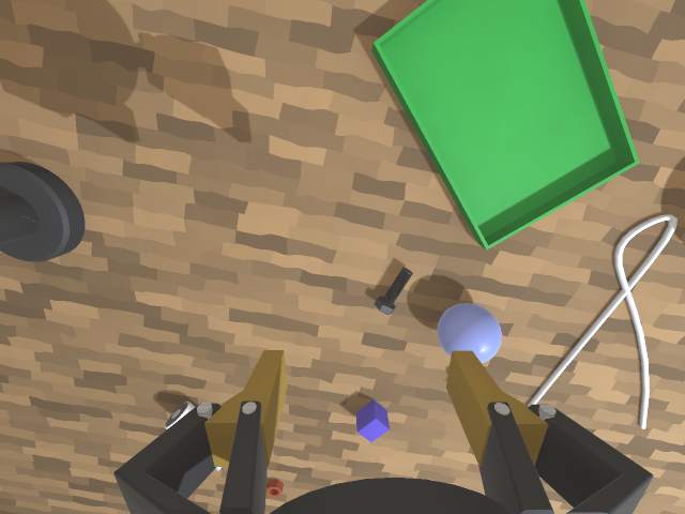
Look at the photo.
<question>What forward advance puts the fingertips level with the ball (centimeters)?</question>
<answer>The ball is 11.3 cm ahead.</answer>
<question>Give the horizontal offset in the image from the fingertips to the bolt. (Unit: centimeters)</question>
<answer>From here, 3.7 cm right.</answer>
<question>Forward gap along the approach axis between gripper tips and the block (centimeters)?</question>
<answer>13.3 cm from the fingertips.</answer>
